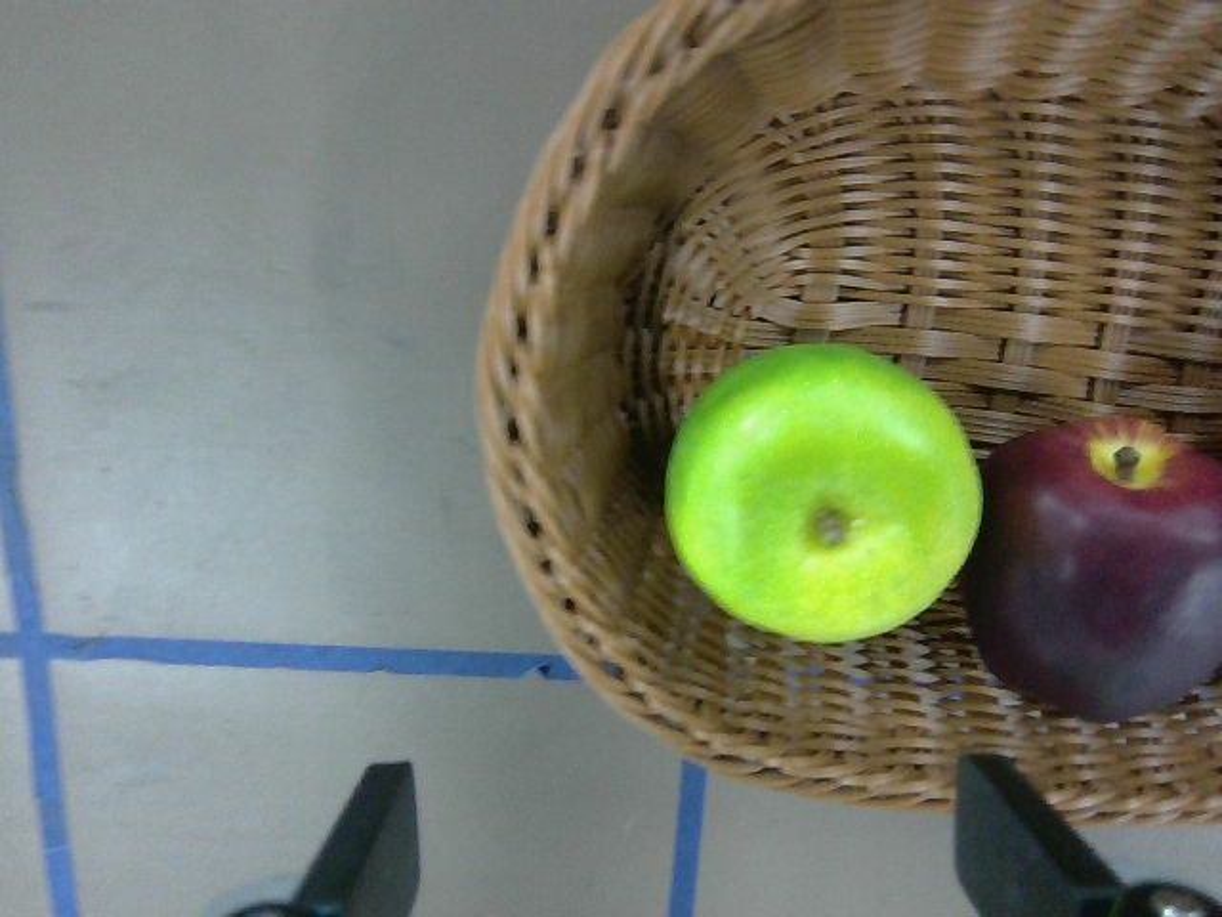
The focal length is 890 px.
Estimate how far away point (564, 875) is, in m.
0.34
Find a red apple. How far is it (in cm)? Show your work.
Location: (1093, 574)
Edges: (1092, 421), (1092, 719)
Span in pixels = 719 − 421 = 298 px
Actual span ≈ 8.9 cm
Distance = focal length × actual span / span in pixels = 890 × 8.9 / 298 = 26.6 cm
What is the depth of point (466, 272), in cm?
28.2
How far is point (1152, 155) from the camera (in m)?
0.28
